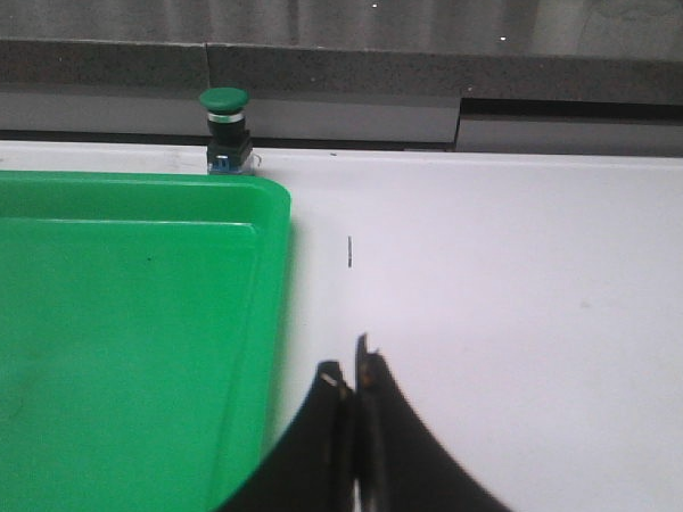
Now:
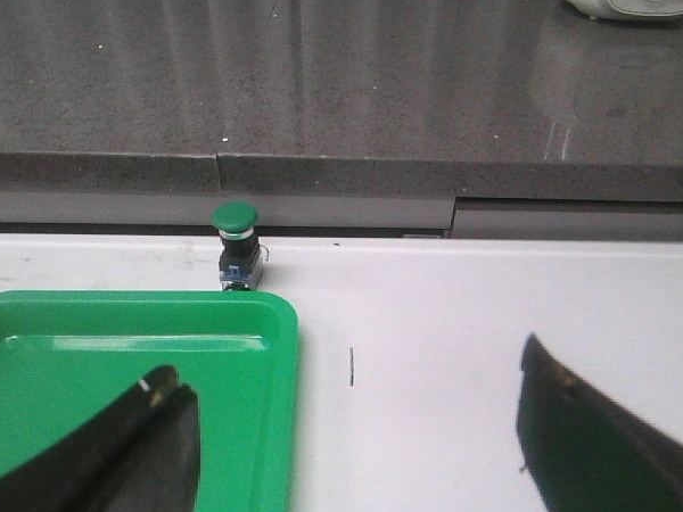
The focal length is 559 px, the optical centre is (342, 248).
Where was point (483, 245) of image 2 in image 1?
[489, 156]
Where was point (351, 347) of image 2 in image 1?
[349, 236]
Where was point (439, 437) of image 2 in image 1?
[445, 311]
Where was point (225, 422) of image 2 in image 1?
[209, 294]
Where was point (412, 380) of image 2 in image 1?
[415, 264]
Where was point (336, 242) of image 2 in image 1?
[334, 153]
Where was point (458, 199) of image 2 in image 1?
[463, 105]
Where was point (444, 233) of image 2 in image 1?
[447, 147]
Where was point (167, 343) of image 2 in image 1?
[148, 227]
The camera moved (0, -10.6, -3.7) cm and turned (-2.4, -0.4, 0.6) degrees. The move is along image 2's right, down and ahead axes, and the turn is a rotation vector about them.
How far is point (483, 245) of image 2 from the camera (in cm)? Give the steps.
In image 1: (489, 156)
Lens distortion: small
With the camera's turn undone = (489, 156) rotated by (2.4, 0.4, -0.6) degrees = (493, 130)
Parallax in y = 130 − 245 = -115 px
Pixels from centre = 130 − 248 = -118 px
Depth = (focal length × move down − pixels from centre × move ahead) ÷ parallax = (559 × (-10.6) − (-118) × (-3.7)) ÷ (-115) = (-5925.4 − 436.6) ÷ (-115) = -6362 ÷ (-115) = 55.3 cm
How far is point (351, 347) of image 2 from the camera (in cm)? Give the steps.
In image 1: (349, 236)
Lens distortion: small
With the camera's turn undone = (349, 236) rotated by (2.4, 0.4, -0.6) degrees = (353, 212)
Parallax in y = 212 − 347 = -135 px
Pixels from centre = 212 − 248 = -36 px
Depth = (focal length × move down − pixels from centre × move ahead) ÷ parallax = (559 × (-10.6) − (-36) × (-3.7)) ÷ (-135) = (-5925.4 − 133.2) ÷ (-135) = -6058.6 ÷ (-135) = 44.9 cm
